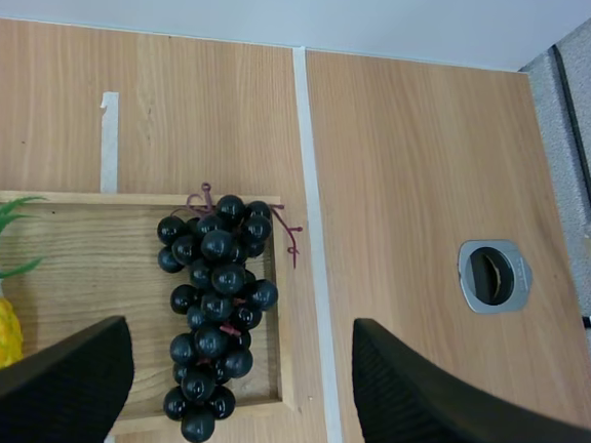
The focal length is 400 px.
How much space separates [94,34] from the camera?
12.93 inches

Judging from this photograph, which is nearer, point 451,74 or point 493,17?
point 493,17

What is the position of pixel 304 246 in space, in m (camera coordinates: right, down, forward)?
(0.007, 0.021, 0.336)

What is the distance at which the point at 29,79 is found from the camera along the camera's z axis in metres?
0.306

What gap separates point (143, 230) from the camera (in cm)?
29.5

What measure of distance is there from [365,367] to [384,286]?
0.255 m

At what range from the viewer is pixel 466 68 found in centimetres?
43.0

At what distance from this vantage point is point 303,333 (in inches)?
12.55

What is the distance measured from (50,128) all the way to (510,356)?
439 millimetres

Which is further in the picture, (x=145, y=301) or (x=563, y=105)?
(x=563, y=105)

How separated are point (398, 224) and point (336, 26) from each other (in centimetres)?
18.6

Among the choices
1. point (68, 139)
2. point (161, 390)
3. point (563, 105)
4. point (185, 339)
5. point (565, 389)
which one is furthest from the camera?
point (563, 105)

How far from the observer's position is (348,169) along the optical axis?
1.193 feet

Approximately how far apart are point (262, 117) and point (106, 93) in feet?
0.424

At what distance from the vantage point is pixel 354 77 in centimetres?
38.8

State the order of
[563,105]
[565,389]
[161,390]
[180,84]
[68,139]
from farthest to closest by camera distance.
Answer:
[563,105] → [565,389] → [180,84] → [68,139] → [161,390]

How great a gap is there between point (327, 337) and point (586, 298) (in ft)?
0.889

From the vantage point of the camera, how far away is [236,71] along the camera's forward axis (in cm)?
35.6

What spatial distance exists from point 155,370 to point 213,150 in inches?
7.00

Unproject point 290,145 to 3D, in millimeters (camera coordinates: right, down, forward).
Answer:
(-4, -68, 354)

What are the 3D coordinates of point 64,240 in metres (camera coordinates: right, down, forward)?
(-0.165, 0.014, 0.279)

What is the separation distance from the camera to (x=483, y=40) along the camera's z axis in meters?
0.392

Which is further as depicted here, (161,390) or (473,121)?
(473,121)
